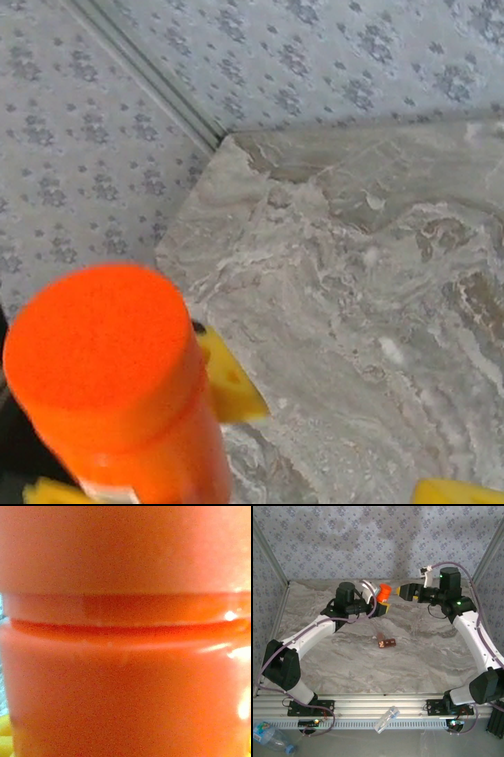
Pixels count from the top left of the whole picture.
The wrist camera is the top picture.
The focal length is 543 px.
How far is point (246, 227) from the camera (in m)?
0.705
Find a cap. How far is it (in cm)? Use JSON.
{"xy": [103, 342], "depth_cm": 13.6}
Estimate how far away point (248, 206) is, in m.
0.726
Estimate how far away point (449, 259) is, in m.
0.483
